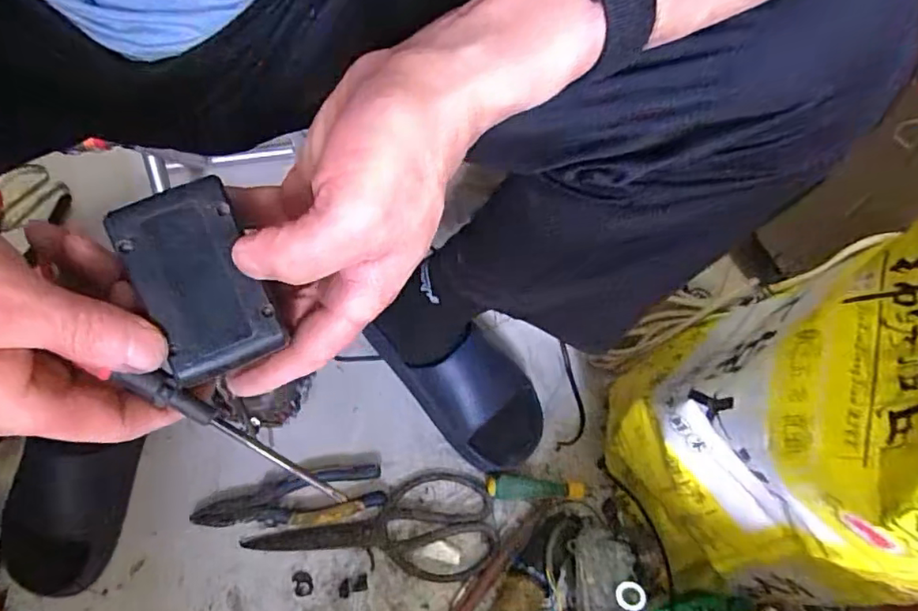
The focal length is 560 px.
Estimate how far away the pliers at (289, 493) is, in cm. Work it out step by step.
Edges: (190, 522), (380, 465)
Real span parallel to the image plane ~ 21.2 cm
Span in pixels = sqrt((380 - 190)**2 + (522 - 465)**2) = 198 px
Distance = focal length * real span / span in pixels = 560 * 21.2 / 198 = 60.0 cm
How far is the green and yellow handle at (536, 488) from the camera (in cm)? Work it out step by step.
Edges: (486, 486), (586, 492)
Real span parallel to the image plane ~ 10.7 cm
Span in pixels = sqrt((586 - 486)**2 + (492 - 486)**2) = 100 px
Distance = focal length * real span / span in pixels = 560 * 10.7 / 100 = 59.9 cm
